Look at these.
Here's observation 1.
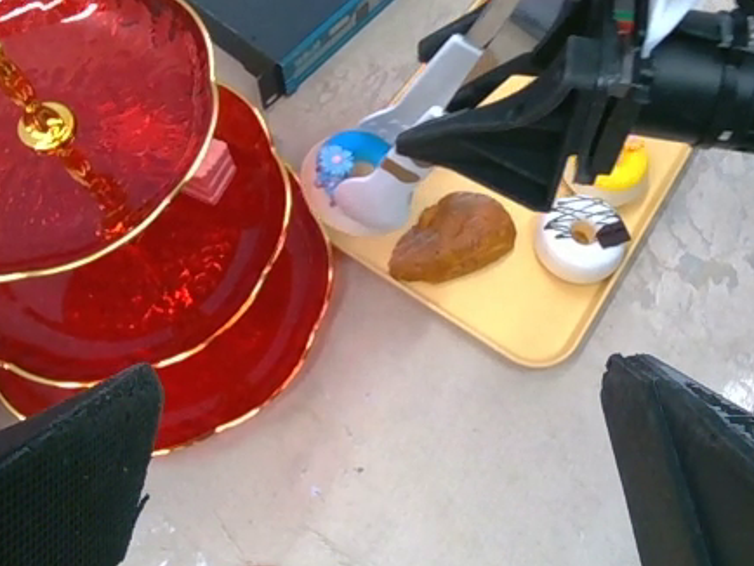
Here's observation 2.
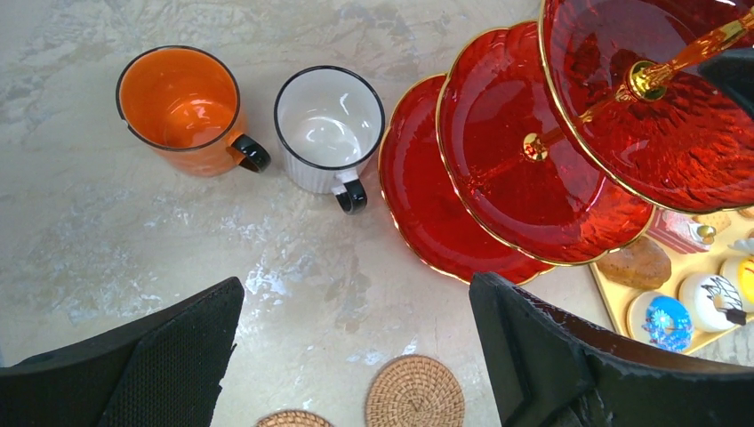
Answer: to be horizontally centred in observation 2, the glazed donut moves left.
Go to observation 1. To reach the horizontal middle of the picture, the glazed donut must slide left.
